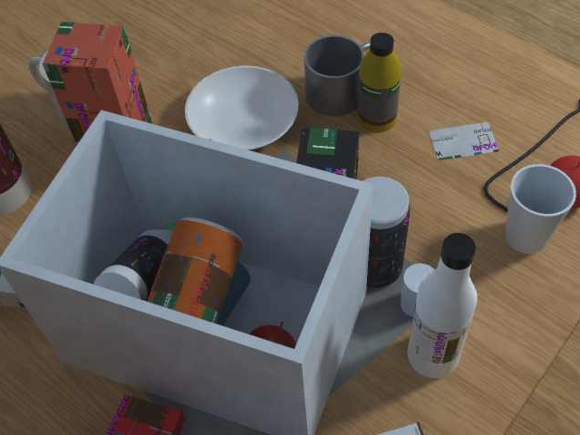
1. Tell me if the bowl @ (242, 107) is nearer to the camera than 200 centimetres. Reply YES or NO.
YES
2. Is the surface at (268, 198) or the mug @ (333, 62) the nearer one?
the surface at (268, 198)
3. Which of these two is further from the camera: the card @ (463, 140), the surface at (227, 204)?
the card @ (463, 140)
4. Who's closer to the camera, the can @ (197, 268) or the surface at (223, 27)?
the can @ (197, 268)
